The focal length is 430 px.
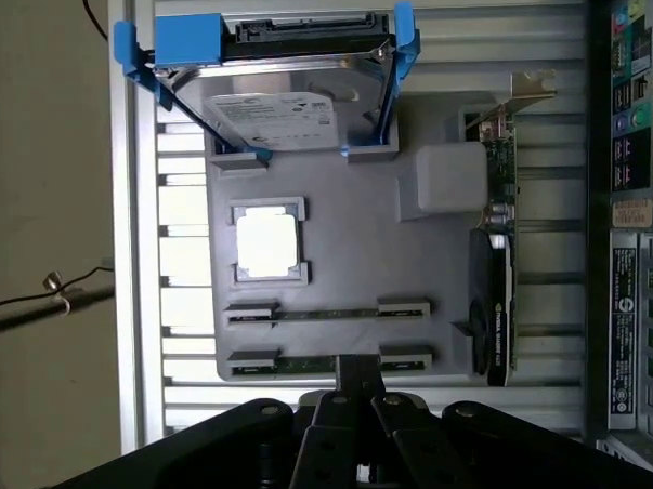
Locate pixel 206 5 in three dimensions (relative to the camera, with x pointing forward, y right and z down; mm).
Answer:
(326, -93, -184)

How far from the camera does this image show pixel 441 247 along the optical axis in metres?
0.311

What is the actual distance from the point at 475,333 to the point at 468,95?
0.565ft

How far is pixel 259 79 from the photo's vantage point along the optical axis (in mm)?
179

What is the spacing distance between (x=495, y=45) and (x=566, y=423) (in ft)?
0.949

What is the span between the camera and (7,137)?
3.988 feet

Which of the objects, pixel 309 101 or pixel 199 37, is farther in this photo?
pixel 309 101

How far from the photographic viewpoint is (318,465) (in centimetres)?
7.8

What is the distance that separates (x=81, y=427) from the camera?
1.209 meters

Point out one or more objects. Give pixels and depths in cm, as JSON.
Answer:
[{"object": "hard drive", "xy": [276, 102], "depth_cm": 20.6}, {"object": "grey parts tray", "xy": [336, 221], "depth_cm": 31.5}, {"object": "square processor", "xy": [268, 242], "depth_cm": 30.5}, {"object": "graphics card", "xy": [497, 295], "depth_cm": 24.1}]

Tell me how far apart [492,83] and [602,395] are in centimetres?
24.0

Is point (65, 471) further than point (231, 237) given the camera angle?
Yes

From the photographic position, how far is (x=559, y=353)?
0.320 meters

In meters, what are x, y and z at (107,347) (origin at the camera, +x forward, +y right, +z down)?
(1.194, -0.620, 0.293)

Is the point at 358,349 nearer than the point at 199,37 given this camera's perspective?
No

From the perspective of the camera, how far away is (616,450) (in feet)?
0.974

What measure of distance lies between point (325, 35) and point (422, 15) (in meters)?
0.190

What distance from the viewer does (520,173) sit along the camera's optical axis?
0.318 metres
